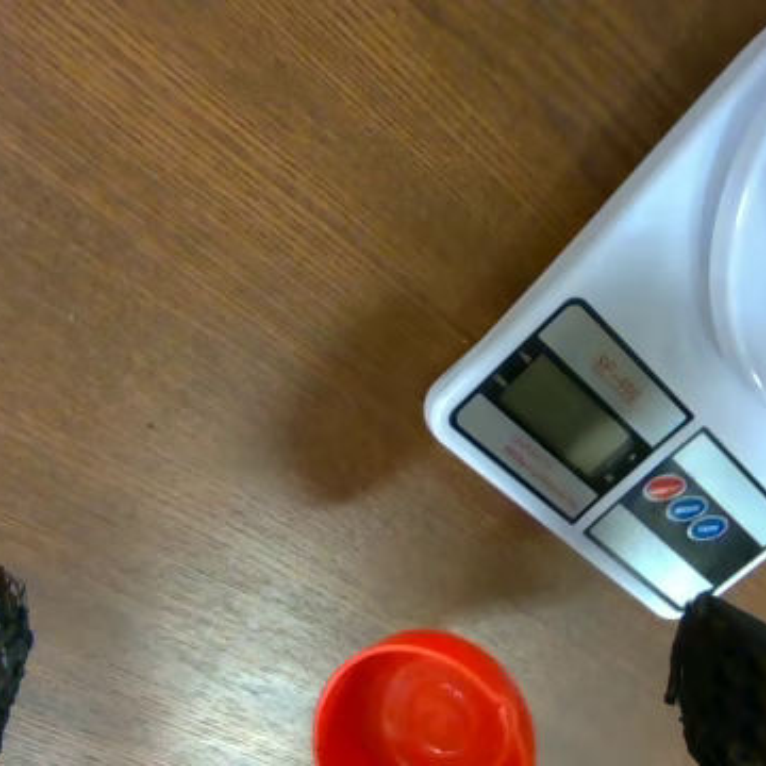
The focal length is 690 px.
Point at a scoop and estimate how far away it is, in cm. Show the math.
Location: (424, 703)
Opposite edges: (320, 697), (524, 697)
Size in pixels = 524 - 320 = 204 px
True size ~ 5.4 cm
Distance = focal length * true size / size in pixels = 690 * 5.4 / 204 = 18.3 cm
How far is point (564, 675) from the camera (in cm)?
29.1
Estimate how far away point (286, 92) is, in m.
0.19
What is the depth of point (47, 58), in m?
0.17
